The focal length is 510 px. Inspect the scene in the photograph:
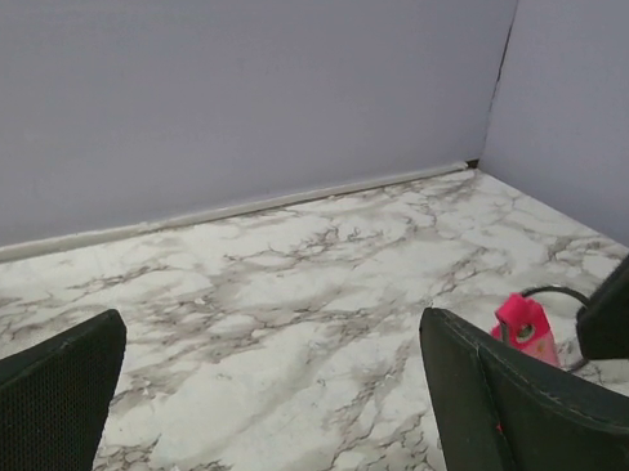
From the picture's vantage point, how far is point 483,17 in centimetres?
74.1

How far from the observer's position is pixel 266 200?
686 millimetres

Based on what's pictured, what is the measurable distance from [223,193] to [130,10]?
0.24 m

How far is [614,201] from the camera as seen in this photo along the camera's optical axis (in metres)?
0.69

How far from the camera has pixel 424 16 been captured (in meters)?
0.69

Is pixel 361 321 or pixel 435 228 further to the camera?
pixel 435 228

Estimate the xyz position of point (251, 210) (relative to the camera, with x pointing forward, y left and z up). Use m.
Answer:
(0.672, 0.083, 0.033)

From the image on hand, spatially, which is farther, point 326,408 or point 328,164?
point 328,164

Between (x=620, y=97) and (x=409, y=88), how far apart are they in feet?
0.88

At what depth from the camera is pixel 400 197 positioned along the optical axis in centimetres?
71.8

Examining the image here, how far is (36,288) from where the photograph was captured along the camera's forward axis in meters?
0.48

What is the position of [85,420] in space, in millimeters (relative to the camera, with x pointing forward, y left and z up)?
(115, 54, -44)

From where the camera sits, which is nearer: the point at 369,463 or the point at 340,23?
the point at 369,463

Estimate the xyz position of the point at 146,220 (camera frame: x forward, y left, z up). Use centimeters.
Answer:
(62.3, 21.0, 1.8)

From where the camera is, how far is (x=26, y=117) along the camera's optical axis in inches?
19.85

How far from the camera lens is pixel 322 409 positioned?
0.38 meters

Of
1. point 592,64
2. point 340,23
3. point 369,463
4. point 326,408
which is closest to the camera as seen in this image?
point 369,463

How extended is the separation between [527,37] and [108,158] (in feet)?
2.01

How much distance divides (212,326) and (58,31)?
0.32 m

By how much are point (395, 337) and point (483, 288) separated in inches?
5.38

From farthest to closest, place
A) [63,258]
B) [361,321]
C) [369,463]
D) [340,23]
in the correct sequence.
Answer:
[340,23] → [63,258] → [361,321] → [369,463]

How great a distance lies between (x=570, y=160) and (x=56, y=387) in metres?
0.77

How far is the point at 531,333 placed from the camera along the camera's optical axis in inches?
6.44
